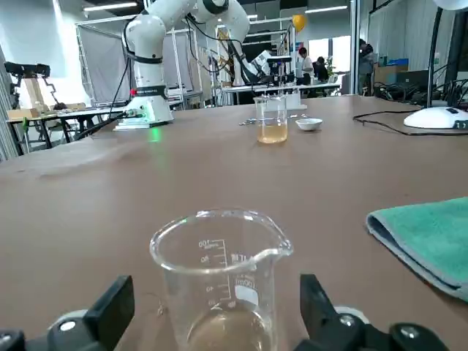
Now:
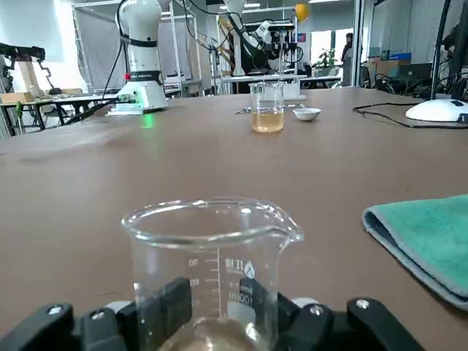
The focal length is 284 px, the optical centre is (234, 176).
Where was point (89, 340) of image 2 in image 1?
on the gripper
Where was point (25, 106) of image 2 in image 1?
[31, 121]
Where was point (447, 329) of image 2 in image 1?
[441, 313]
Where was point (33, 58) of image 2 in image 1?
[38, 75]
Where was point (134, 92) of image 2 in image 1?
[141, 107]
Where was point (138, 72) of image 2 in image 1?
[144, 87]
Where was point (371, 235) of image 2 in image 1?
[373, 236]
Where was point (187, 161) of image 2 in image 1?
[199, 174]
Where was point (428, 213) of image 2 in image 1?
[424, 216]
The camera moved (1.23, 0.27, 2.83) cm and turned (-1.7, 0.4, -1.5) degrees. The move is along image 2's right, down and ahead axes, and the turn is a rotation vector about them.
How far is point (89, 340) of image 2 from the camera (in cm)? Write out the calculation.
Match in image 1: it moves with the camera, so can't triangulate
Depth ≈ 9.0 cm
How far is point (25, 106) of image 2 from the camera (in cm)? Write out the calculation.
Match in image 1: (31, 121)
Lens distortion: small
With the camera's turn undone = (31, 121) rotated by (1.7, -0.4, 1.5) degrees = (28, 107)
Shift in x = 28 − 25 = 3 px, too small to triangulate
Depth ≈ 281.4 cm
